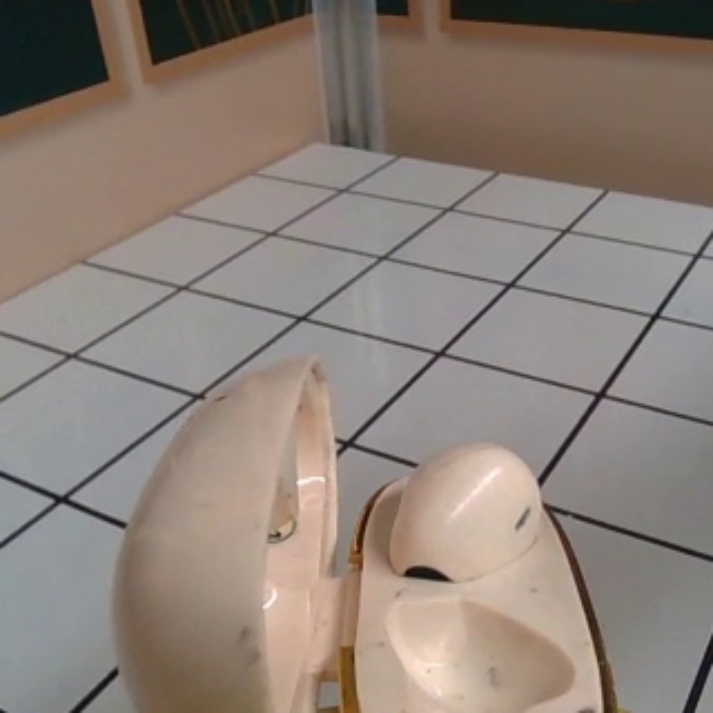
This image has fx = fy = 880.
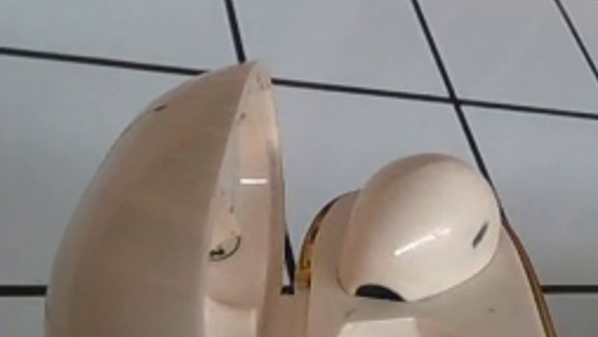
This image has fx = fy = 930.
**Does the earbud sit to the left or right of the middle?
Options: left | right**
right

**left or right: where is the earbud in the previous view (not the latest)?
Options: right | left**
right

